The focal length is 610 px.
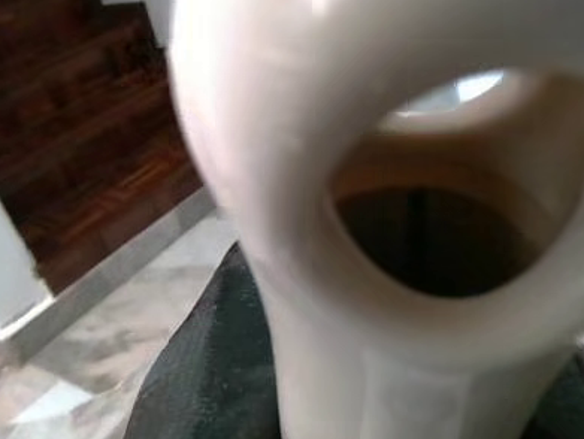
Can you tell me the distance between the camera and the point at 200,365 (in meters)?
0.062

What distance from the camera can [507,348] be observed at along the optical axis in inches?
2.05

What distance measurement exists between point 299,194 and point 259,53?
0.013m

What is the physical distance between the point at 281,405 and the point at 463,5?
0.130 ft

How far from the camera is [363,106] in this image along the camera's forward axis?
0.053 m

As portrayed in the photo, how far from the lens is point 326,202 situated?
0.056m

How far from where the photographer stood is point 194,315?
73 mm

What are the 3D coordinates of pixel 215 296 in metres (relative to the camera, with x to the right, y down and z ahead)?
(-0.009, 0.009, 0.073)

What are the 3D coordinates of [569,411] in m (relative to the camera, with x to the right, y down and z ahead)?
(0.029, 0.020, 0.062)

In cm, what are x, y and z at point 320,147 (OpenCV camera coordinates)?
(0.2, -0.6, 5.4)

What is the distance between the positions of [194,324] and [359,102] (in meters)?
0.033

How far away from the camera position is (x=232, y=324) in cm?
6.6

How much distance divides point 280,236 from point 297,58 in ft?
0.051

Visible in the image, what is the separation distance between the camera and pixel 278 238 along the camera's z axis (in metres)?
0.055

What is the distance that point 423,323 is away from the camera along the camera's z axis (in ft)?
0.173

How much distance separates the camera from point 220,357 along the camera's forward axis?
0.062m
